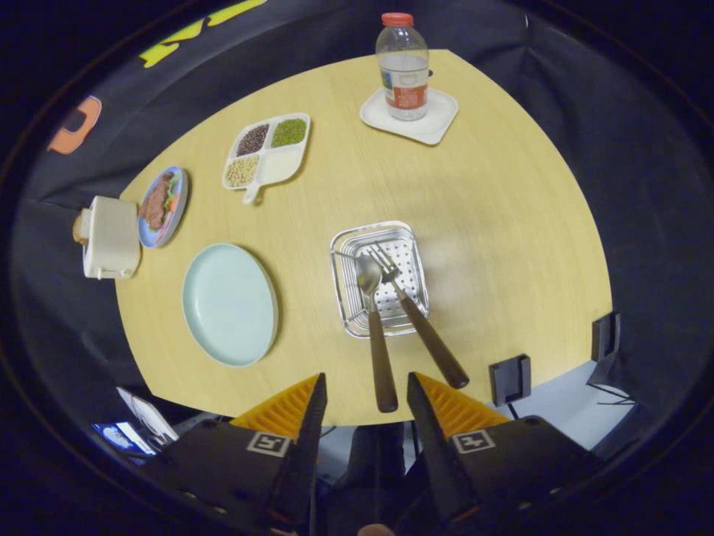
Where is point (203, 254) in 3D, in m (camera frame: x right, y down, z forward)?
(-0.250, -0.027, 0.330)

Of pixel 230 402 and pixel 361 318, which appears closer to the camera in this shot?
pixel 361 318

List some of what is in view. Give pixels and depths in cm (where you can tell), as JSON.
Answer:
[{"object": "brown handle", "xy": [373, 320]}, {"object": "square wire cutlery holder", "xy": [347, 298]}, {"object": "round pale green plate", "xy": [230, 305], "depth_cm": 33.7}]

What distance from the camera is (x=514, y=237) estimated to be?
0.256 m

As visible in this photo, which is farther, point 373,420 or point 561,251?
point 373,420

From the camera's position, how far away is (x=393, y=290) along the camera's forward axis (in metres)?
0.283

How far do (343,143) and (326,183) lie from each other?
85mm

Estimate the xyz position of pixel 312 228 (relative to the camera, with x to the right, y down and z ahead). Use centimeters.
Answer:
(-6.2, -6.2, 32.0)

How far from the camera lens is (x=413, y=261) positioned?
0.922 feet

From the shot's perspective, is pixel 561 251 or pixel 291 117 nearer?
pixel 561 251

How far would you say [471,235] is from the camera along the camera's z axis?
270 mm

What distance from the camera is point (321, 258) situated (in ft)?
1.028

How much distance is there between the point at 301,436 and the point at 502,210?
33.0 centimetres

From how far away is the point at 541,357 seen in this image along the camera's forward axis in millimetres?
230

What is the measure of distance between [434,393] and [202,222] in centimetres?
46.0

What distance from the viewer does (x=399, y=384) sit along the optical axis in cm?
27.6

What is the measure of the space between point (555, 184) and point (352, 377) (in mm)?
440

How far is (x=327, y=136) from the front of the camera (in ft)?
1.082
